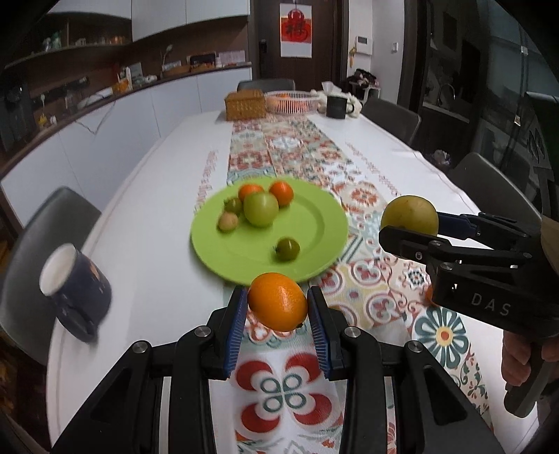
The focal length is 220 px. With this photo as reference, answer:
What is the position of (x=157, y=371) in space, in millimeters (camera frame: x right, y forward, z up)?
(-43, 58, -48)

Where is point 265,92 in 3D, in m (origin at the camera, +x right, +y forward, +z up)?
(-0.072, 1.057, 0.858)

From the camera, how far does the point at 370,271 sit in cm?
25.3

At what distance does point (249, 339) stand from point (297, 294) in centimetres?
11.8

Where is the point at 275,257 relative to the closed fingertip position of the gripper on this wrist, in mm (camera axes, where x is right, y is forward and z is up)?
(-2, 135, 9)

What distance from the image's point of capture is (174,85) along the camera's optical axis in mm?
1317

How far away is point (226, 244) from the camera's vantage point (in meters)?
0.279

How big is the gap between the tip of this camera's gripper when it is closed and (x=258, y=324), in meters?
0.100

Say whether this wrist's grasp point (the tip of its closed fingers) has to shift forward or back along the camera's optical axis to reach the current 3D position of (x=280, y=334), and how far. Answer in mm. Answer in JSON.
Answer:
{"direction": "forward", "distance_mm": 72}

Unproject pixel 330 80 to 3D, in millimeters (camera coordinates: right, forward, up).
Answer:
(583, 1850, 1721)

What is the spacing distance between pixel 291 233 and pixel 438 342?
0.244 m

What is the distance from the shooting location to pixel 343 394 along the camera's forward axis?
0.508 ft

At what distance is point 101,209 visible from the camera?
0.842 m

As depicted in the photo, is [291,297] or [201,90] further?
[201,90]

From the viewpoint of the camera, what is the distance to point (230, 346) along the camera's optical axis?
70 mm

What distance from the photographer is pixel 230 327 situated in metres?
0.079

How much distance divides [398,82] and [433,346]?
203.5cm

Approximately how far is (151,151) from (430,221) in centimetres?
75.7

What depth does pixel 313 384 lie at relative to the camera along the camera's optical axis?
165 millimetres

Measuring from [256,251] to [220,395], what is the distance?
0.178 metres

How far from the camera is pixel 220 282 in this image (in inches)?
9.74

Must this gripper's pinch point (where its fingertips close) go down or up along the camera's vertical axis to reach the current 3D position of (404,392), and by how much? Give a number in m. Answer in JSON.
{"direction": "down", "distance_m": 0.017}

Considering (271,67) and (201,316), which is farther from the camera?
(271,67)

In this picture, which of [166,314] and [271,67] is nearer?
[166,314]

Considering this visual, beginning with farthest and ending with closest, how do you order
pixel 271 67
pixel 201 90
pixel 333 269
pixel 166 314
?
pixel 271 67 > pixel 201 90 > pixel 333 269 > pixel 166 314

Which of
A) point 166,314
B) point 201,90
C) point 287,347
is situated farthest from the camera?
point 201,90

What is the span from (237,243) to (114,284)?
19.7 centimetres
